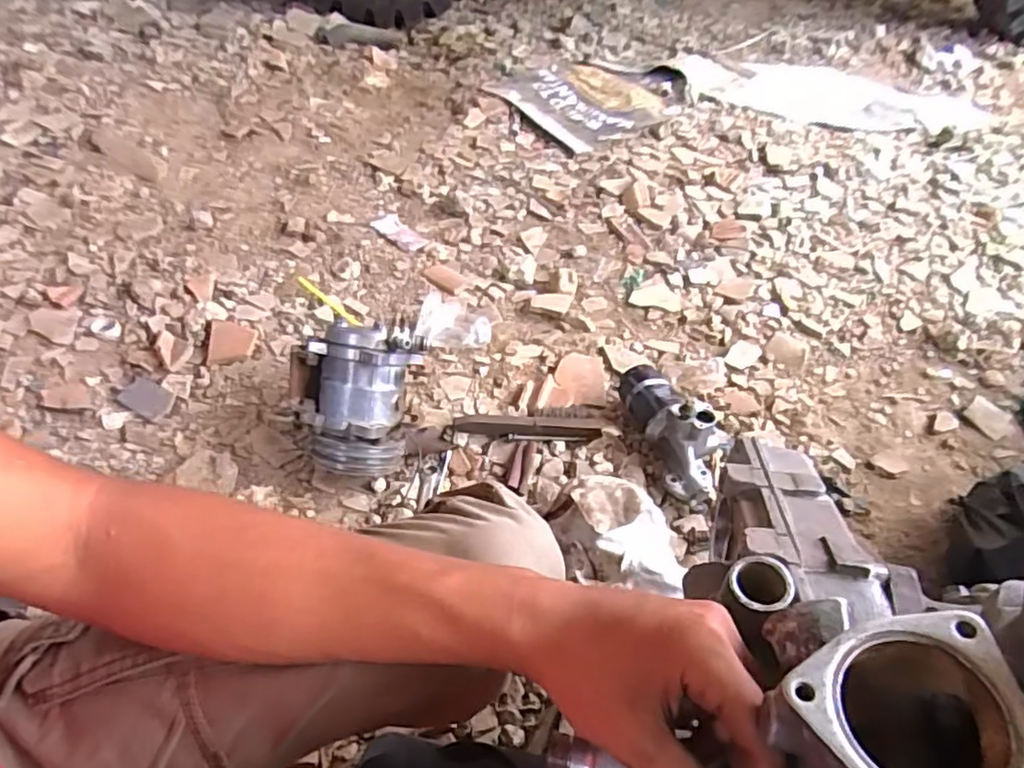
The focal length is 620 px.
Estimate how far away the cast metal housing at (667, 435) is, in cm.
96.0
